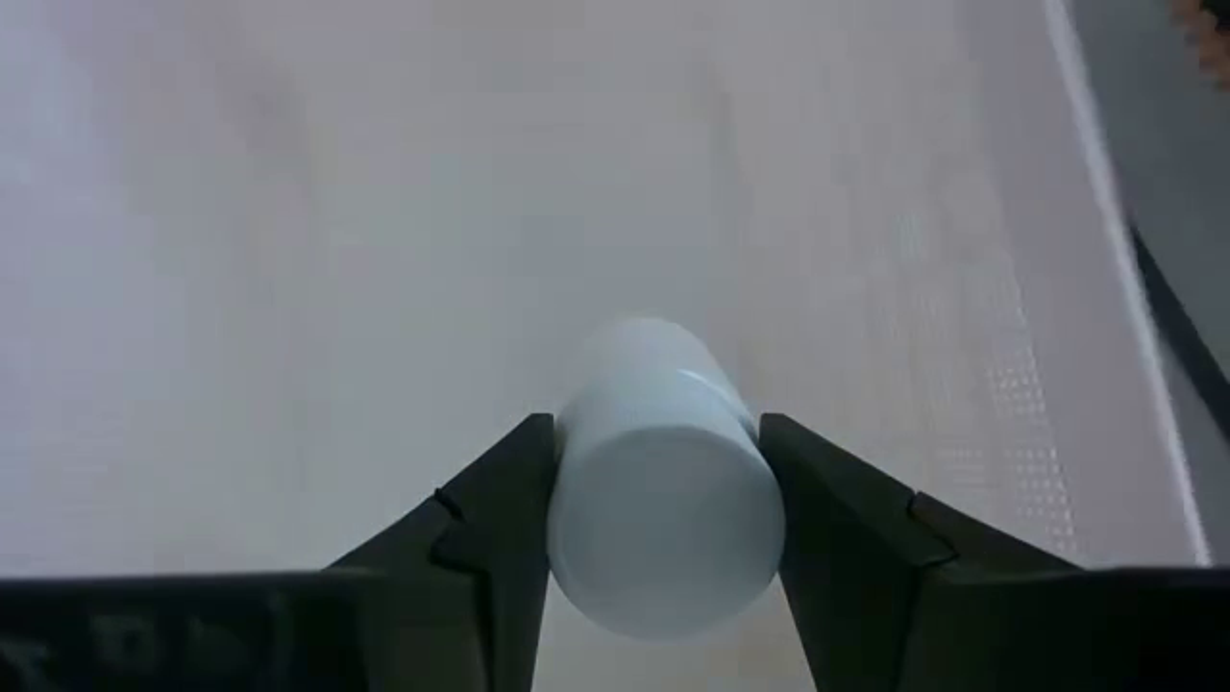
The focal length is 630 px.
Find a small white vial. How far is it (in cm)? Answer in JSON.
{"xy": [664, 483], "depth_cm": 9.0}
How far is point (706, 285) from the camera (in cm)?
30.7
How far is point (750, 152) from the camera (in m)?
0.300
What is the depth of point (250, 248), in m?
0.310
